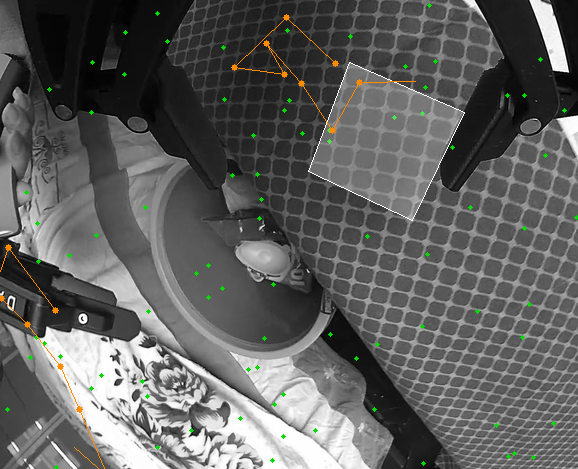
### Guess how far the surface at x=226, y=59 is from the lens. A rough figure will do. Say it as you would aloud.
One hundred seventy-one millimetres.

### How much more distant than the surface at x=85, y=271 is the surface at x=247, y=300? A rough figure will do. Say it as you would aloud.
Eighty-six millimetres.

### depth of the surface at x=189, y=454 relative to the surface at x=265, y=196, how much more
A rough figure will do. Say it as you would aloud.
One hundred eleven millimetres.

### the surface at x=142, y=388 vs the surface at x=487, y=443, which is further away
The surface at x=142, y=388.

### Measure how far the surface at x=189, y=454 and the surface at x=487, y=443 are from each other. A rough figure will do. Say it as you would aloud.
Three hundred fifty-four millimetres.

